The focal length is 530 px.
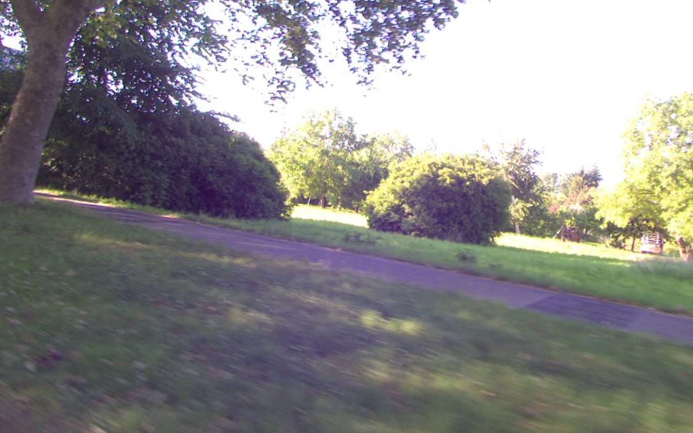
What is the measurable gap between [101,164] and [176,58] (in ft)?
27.3

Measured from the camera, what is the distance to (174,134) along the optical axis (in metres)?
26.3

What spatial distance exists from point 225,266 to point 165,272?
0.82 metres

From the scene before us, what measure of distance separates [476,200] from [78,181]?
880 inches

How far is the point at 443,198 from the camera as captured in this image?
35.1 metres

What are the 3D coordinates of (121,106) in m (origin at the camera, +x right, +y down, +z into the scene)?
(-11.95, -5.66, 29.49)

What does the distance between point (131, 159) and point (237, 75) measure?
315 inches

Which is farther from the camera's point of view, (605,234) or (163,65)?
(605,234)

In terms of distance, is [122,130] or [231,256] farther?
[122,130]

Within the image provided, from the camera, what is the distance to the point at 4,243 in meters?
8.04

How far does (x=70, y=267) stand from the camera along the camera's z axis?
679 centimetres

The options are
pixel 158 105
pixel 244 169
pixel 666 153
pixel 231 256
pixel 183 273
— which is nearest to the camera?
pixel 183 273

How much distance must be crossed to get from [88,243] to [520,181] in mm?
49835

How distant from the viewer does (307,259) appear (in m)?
9.31

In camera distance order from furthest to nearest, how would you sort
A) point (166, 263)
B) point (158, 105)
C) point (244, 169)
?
point (158, 105)
point (244, 169)
point (166, 263)

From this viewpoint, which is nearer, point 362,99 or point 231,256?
point 231,256

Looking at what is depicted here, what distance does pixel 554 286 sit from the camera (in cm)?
958

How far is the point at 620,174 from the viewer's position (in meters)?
40.2

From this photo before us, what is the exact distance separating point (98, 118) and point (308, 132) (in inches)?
1556

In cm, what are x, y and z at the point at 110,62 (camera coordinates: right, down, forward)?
(-1018, -645, 2391)

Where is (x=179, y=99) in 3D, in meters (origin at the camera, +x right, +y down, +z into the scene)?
(-8.18, -5.54, 26.94)

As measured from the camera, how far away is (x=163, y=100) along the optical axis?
26.8 metres

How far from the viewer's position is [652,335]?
6.22 m
